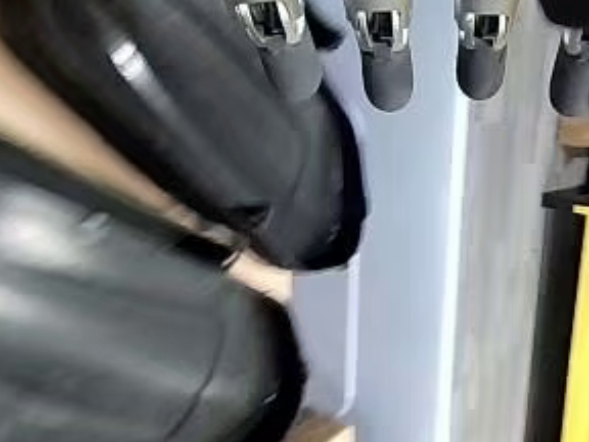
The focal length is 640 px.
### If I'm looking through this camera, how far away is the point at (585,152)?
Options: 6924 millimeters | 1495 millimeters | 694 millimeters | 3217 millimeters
1495 millimeters

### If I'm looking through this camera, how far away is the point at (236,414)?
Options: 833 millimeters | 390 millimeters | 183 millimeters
390 millimeters

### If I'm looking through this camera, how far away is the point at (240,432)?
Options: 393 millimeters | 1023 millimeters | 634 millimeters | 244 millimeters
393 millimeters

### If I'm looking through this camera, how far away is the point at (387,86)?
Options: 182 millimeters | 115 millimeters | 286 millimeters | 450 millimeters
182 millimeters

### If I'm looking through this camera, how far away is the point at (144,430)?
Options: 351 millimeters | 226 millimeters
351 millimeters

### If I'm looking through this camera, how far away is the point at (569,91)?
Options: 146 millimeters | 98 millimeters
146 millimeters

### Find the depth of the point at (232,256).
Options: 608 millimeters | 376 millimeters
376 millimeters

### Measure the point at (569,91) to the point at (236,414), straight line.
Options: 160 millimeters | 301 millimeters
301 millimeters

